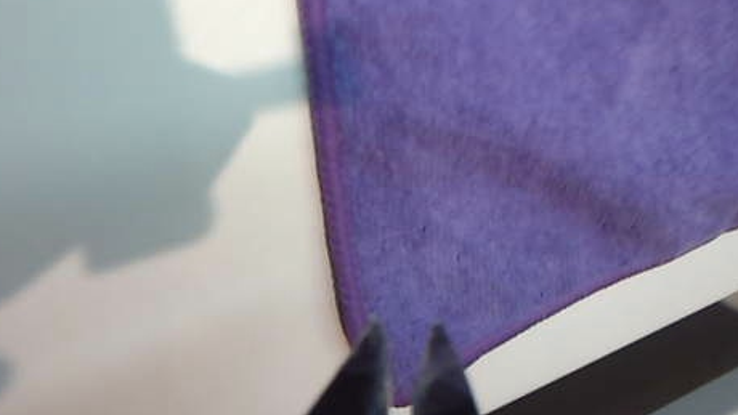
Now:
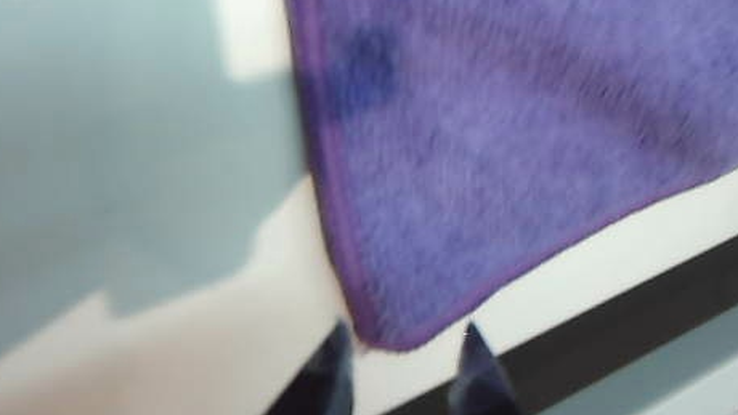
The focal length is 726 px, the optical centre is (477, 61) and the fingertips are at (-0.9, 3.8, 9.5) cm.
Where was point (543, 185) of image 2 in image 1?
[518, 265]
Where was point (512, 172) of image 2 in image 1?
[491, 254]
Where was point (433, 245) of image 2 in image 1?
[426, 316]
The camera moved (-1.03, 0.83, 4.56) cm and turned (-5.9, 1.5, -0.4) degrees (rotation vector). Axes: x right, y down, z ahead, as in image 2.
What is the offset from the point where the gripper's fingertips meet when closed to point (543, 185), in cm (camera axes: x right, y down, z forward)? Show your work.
In image 1: (518, 265)
Lens distortion: small
Without the rotation = (518, 265) rotated by (5.9, -1.5, 0.4) degrees = (497, 186)
Parallax in x = 497 - 543 = -46 px
Pixels from centre = 497 - 477 = 20 px
Depth = (focal length * move right - pixels from centre * move ahead) / parallax = (726 * (-1.03) - 20 * 4.56) / (-46) = (-747.78 - 91.2) / (-46) = -838.98 / (-46) = 18.2 cm
Right of the camera = (x - centre x) * depth / focal length = (543 - 477) * 18.2 / 726 = 1.7 cm
Down from the camera = (y - centre y) * depth / focal length = (185 - 61) * 18.2 / 726 = 3.1 cm
From the fingertips = (right, down, depth) - fingertips = (1.7, 3.1, 18.2) - (-0.9, 3.8, 9.5) = (2.6, -0.7, 8.7) cm
If I closed now, would that point be between the fingertips? no
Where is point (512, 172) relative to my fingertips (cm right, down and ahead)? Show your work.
In image 1: (491, 254)
Lens distortion: small
Without the rotation = (491, 254) rotated by (5.9, -1.5, 0.4) degrees = (471, 176)
Parallax in x = 471 - 512 = -41 px
Pixels from centre = 471 - 477 = -6 px
Depth = (focal length * move right - pixels from centre * move ahead) / parallax = (726 * (-1.03) - (-6) * 4.56) / (-41) = (-747.78 - (-27.36)) / (-41) = -720.42 / (-41) = 17.6 cm
Right of the camera = (x - centre x) * depth / focal length = (512 - 477) * 17.6 / 726 = 0.8 cm
Down from the camera = (y - centre y) * depth / focal length = (172 - 61) * 17.6 / 726 = 2.7 cm
From the fingertips = (right, down, depth) - fingertips = (0.8, 2.7, 17.6) - (-0.9, 3.8, 9.5) = (1.7, -1.1, 8.1) cm
If I closed now, would that point be between the fingertips? no
